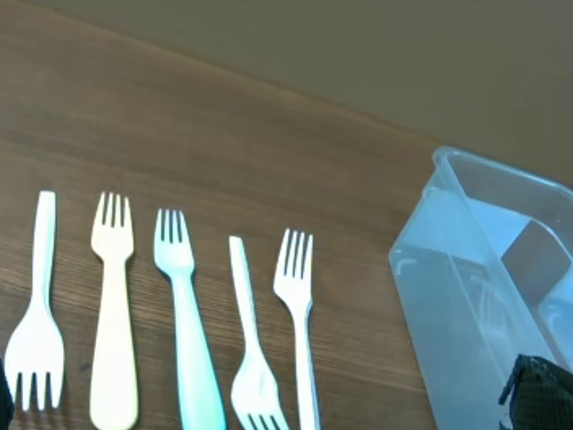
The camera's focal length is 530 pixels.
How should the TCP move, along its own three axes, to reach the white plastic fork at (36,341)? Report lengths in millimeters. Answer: Using the gripper's own axes, the move from the fingertips to the white plastic fork at (36,341) is 111 mm left, 106 mm down and 130 mm forward.
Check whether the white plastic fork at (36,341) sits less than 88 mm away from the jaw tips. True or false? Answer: false
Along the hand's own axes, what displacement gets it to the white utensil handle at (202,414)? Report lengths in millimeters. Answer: It's 30 mm left, 139 mm down and 115 mm forward.
